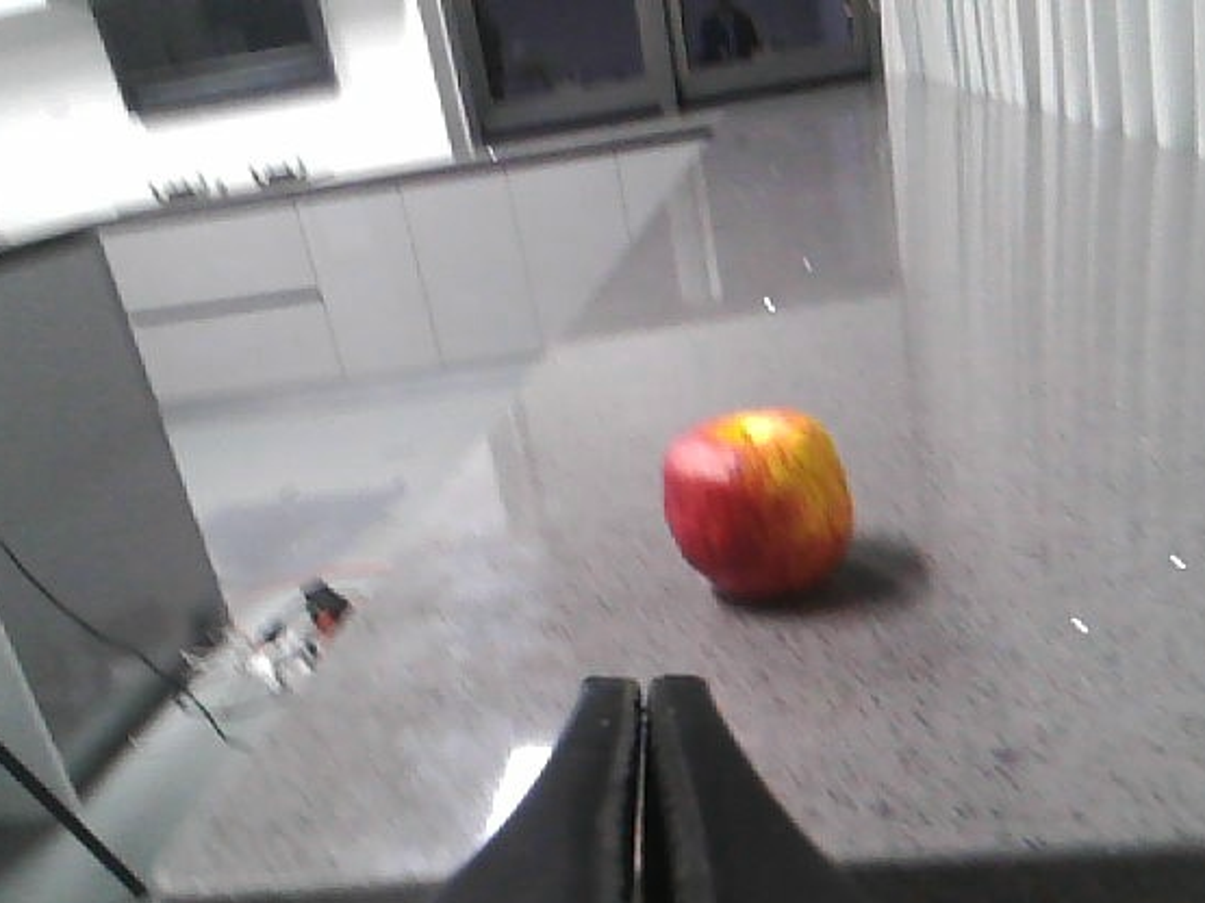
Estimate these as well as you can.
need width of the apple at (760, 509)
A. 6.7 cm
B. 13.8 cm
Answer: A. 6.7 cm
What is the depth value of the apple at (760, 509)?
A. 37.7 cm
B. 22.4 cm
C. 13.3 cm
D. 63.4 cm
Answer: A. 37.7 cm
